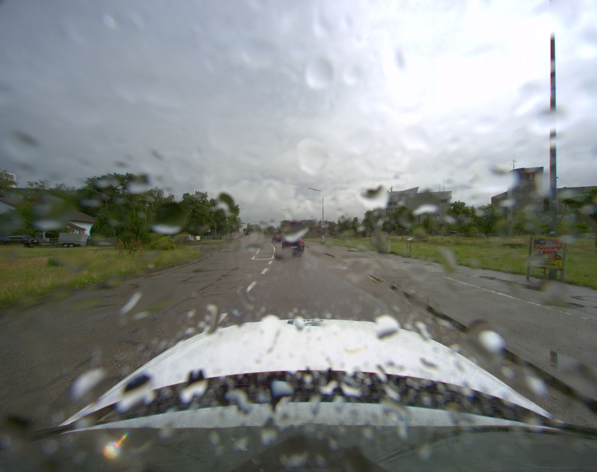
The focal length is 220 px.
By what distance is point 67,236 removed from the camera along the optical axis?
3201cm

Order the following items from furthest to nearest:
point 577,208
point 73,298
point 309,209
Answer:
point 309,209, point 577,208, point 73,298

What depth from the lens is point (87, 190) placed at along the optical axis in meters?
58.9

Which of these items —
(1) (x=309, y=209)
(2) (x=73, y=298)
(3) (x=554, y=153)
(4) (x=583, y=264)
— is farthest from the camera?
(1) (x=309, y=209)

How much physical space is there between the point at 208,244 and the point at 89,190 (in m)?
45.5

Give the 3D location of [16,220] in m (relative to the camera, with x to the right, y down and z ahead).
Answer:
(-41.72, -2.00, 32.53)

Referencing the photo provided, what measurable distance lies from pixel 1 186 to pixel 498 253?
96792 mm

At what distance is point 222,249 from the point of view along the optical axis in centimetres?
2503

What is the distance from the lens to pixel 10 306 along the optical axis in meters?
5.08

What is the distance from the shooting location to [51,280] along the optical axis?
629cm

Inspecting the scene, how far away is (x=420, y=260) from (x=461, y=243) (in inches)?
813

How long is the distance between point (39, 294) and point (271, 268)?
7.04m

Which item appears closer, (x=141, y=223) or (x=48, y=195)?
(x=141, y=223)

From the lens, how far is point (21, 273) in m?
7.14

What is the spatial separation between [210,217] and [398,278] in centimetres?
4543

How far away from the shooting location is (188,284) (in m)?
7.24

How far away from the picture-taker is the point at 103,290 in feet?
25.1

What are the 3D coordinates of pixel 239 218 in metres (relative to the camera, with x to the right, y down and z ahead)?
(-22.12, -5.61, 78.27)

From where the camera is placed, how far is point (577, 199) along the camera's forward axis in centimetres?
1674

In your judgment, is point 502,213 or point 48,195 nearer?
point 502,213

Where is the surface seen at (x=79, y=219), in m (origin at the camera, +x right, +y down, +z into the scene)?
(-47.68, -3.28, 47.77)

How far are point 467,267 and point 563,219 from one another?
2016 inches

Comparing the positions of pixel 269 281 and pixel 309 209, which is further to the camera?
pixel 309 209
